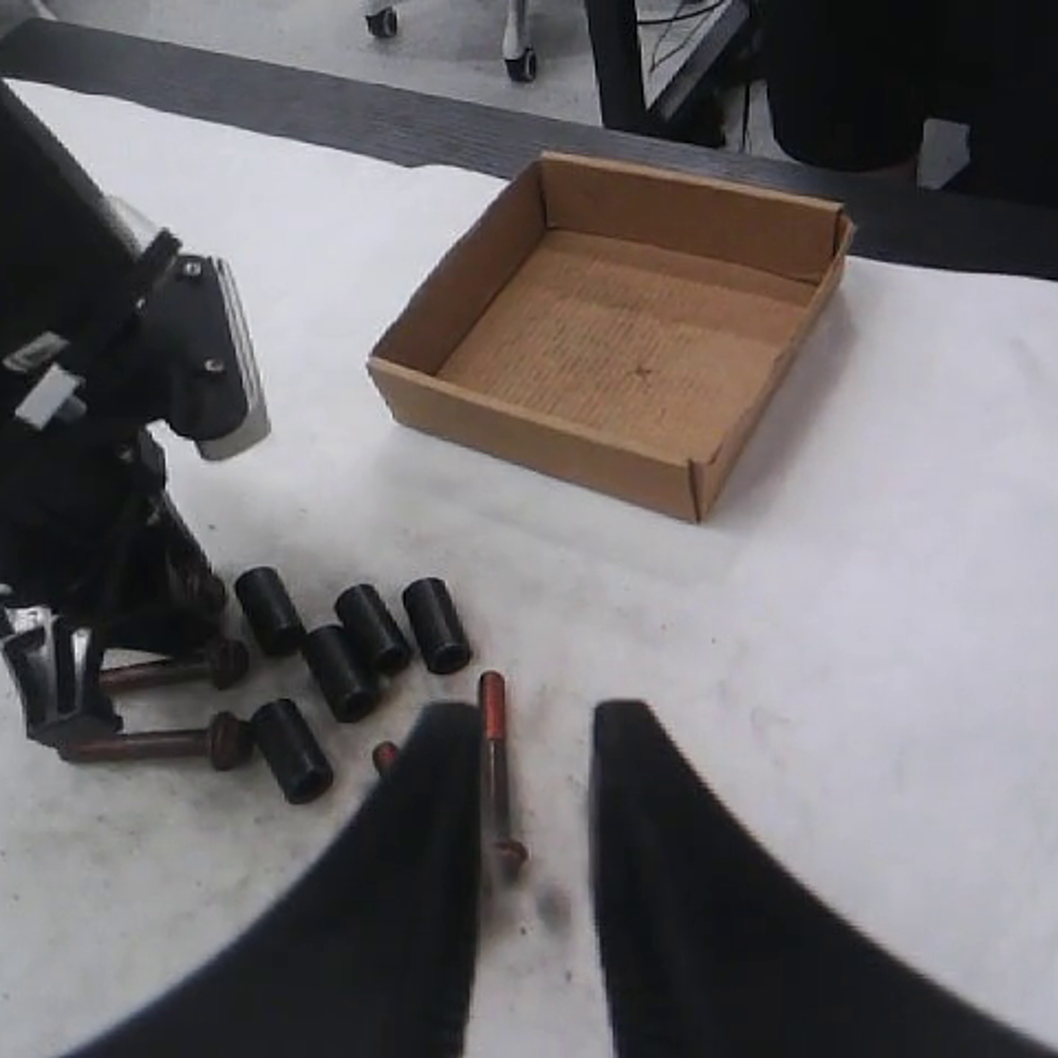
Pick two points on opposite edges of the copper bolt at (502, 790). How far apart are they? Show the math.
True size ≈ 7.0 cm
Opposite edges: (487, 673), (514, 876)
Size in pixels = √((514 − 487)² + (876 − 673)²) = 205 px
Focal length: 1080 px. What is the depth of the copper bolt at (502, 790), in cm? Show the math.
Distance from the camera = focal length × true size / size in pixels = 1080 × 7.0 / 205 = 36.9 cm
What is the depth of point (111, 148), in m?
0.670
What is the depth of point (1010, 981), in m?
0.307
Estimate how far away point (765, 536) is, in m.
0.414
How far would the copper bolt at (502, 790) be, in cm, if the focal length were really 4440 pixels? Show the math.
Distance from the camera = focal length × true size / size in pixels = 4440 × 7.0 / 205 = 151.6 cm
